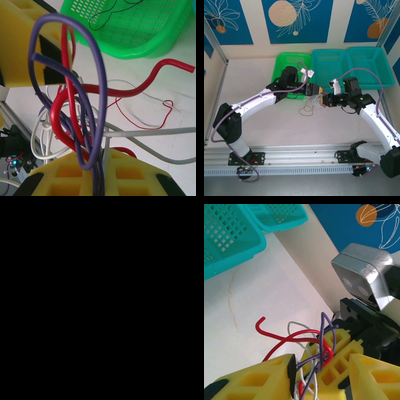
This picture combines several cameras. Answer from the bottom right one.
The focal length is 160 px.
[INFO] sideways offset of the hairline crack at (229,304) from fingertips (m): left 0.183
[INFO] remaining fingertip advance to the hairline crack at (229,304) (m): 0.215
